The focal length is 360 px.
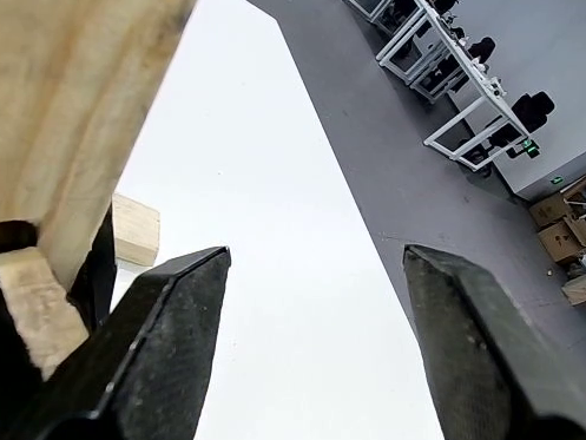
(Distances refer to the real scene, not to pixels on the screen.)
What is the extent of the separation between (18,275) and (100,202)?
0.02m

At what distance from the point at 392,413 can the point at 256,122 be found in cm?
32.3

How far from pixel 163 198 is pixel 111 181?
21.1cm

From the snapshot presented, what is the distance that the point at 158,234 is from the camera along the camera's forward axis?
228 millimetres

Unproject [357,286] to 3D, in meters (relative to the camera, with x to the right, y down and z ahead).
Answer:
(0.066, 0.068, 0.358)

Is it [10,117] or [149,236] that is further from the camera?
[149,236]

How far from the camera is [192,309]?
0.255ft

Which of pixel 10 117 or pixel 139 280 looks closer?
pixel 10 117

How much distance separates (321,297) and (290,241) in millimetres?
60

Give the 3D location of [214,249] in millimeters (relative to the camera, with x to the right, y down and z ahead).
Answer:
(-21, 8, 98)

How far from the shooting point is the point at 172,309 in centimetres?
6.9

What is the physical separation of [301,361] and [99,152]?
0.23 meters

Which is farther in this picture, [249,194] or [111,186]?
[249,194]

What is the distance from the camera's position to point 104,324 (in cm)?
6.5

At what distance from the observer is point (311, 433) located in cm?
23.9

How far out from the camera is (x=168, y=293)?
0.230 feet

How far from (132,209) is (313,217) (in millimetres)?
190

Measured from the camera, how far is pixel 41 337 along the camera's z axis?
65mm

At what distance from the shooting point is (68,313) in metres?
0.07

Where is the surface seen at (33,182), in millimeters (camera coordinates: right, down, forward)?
(-44, -6, 64)

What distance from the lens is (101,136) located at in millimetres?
66

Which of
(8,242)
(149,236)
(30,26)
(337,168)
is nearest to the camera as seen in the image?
(30,26)

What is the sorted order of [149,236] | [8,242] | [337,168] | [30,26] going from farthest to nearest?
[337,168] → [149,236] → [8,242] → [30,26]
